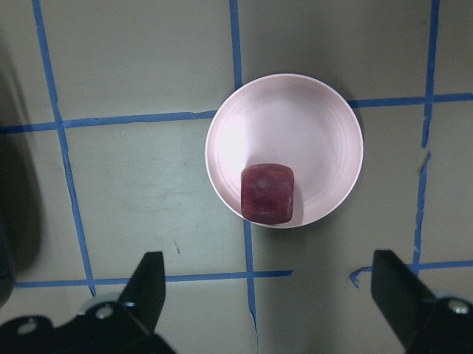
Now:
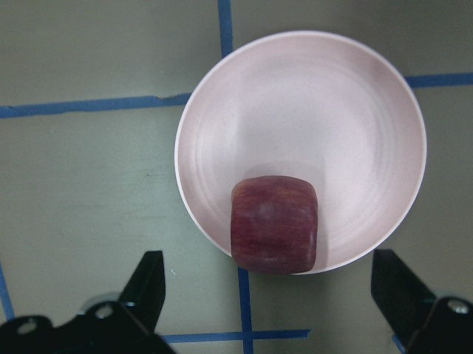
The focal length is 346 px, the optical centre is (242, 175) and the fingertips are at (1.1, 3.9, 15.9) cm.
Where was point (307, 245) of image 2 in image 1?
[287, 203]
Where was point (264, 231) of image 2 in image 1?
[261, 195]
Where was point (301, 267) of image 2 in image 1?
[283, 217]
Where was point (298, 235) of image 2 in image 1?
[281, 197]
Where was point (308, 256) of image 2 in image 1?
[287, 210]
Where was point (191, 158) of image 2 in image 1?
[214, 153]
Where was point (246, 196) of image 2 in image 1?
[250, 175]
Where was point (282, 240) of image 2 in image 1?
[272, 200]
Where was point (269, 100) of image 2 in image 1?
[265, 115]
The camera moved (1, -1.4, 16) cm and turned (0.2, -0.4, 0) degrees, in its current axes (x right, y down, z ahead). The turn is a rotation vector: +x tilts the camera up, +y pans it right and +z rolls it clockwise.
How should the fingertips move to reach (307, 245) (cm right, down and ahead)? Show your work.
Match in image 1: (287, 203)
Lens distortion: small
With the camera's turn undone = (287, 203) rotated by (-0.2, 0.4, 0) degrees = (289, 204)
Shift in y = 204 - 245 = -41 px
Pixels from centre = 204 - 175 = 29 px
Depth = (focal length · move down - pixels from centre · move ahead) / shift = (346 · (-1.4) - 29 · 16) / (-41) = (-484.4 - 464) / (-41) = -948.4 / (-41) = 23.1 cm
Right of the camera = (x - centre x) · depth / focal length = (307 - 242) · 23.1 / 346 = 4.3 cm
Down from the camera = (y - centre y) · depth / focal length = (245 - 175) · 23.1 / 346 = 4.7 cm
From the fingertips = (right, down, depth) - fingertips = (4.3, 4.7, 23.1) - (1.1, 3.9, 15.9) = (3.2, 0.8, 7.2) cm
Is that point where the fingertips would close? no
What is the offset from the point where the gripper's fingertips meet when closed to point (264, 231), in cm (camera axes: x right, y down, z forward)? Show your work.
Match in image 1: (261, 195)
Lens distortion: small
With the camera's turn undone = (261, 195) rotated by (-0.2, 0.4, 0) degrees = (263, 196)
Shift in y = 196 - 231 = -35 px
Pixels from centre = 196 - 175 = 21 px
Depth = (focal length · move down - pixels from centre · move ahead) / shift = (346 · (-1.4) - 21 · 16) / (-35) = (-484.4 - 336) / (-35) = -820.4 / (-35) = 23.4 cm
Right of the camera = (x - centre x) · depth / focal length = (264 - 242) · 23.4 / 346 = 1.5 cm
Down from the camera = (y - centre y) · depth / focal length = (231 - 175) · 23.4 / 346 = 3.8 cm
From the fingertips = (right, down, depth) - fingertips = (1.5, 3.8, 23.4) - (1.1, 3.9, 15.9) = (0.4, -0.1, 7.5) cm
Is that point where the fingertips would close? no
